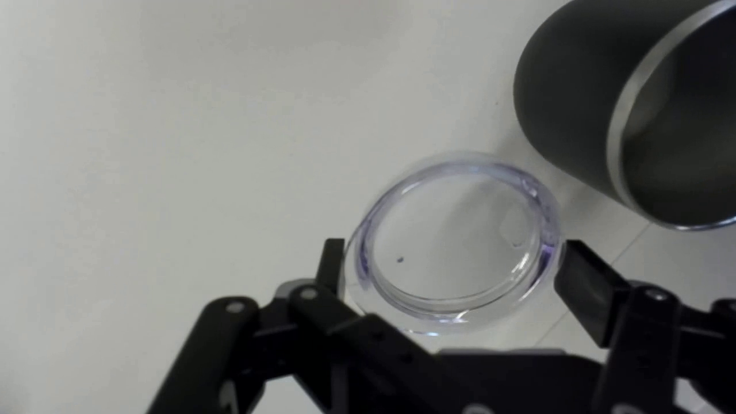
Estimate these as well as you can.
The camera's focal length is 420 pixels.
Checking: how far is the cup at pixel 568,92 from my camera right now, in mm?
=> 179 millimetres, roughly.
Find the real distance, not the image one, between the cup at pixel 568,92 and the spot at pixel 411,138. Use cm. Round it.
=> About 9 centimetres apart.
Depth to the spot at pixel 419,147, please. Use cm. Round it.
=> About 25 centimetres from the camera.
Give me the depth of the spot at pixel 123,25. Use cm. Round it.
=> It's roughly 21 centimetres from the lens.
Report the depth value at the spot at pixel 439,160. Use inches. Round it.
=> Close to 10 inches.
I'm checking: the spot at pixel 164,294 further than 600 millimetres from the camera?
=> Nope
